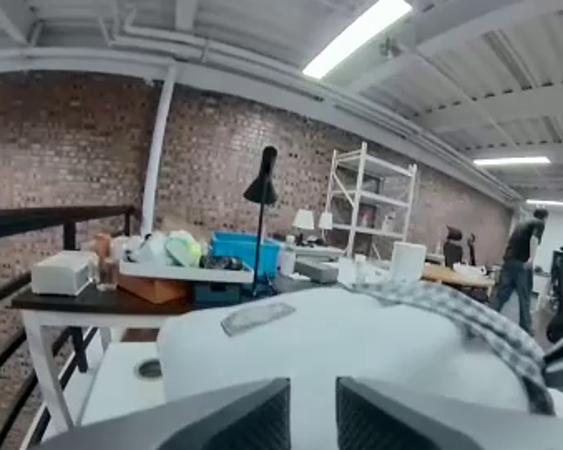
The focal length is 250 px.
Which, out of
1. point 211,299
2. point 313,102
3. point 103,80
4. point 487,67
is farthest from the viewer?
point 313,102

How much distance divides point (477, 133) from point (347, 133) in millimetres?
2317

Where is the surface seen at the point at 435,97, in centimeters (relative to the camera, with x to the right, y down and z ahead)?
(205.4, -181.4, 292.6)

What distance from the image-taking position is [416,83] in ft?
9.075

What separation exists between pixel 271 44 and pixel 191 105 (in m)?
1.133

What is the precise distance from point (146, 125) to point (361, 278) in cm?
269.5

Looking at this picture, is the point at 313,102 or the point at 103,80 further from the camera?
the point at 313,102

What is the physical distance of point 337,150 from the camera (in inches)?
133.69

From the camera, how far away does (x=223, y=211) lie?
9.532 feet

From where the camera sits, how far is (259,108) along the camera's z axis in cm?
298.8

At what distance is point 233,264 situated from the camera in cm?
78.0

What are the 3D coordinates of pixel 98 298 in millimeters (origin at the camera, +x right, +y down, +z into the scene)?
(-537, 198, 636)

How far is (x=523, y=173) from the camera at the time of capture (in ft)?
12.682

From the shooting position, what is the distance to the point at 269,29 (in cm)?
235.9

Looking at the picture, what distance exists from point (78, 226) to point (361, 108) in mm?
3579

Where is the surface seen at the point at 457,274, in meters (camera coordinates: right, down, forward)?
(1.567, 0.418, 1.895)

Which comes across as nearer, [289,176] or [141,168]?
[141,168]

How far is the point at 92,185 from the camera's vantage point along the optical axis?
2.394 metres

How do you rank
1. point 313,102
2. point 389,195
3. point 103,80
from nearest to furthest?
point 103,80 < point 313,102 < point 389,195

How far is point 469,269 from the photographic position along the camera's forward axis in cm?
195.6

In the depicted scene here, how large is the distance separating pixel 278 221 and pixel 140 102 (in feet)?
6.925

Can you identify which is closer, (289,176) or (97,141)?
(97,141)

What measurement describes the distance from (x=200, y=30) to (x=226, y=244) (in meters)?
2.731
